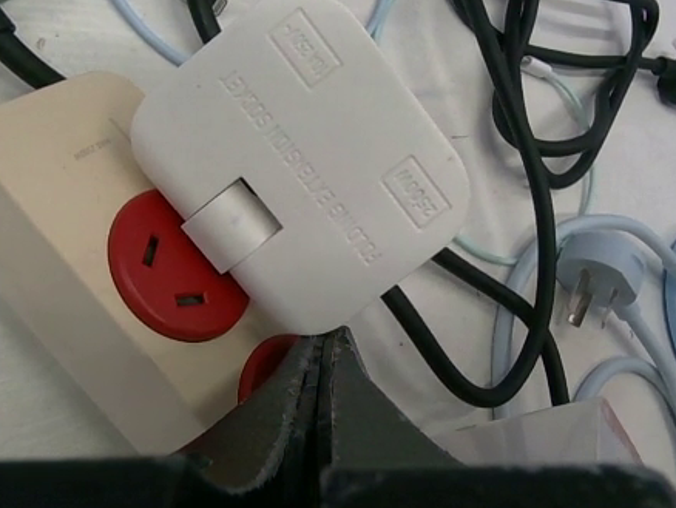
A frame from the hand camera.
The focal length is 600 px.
Input: Which side of the power strip would you tap to send it away from the middle of the picture, right or left?
Output: Right.
Input: If the robot shifts sideways to the camera's left, does it go toward or away from the power strip?
Output: Toward.
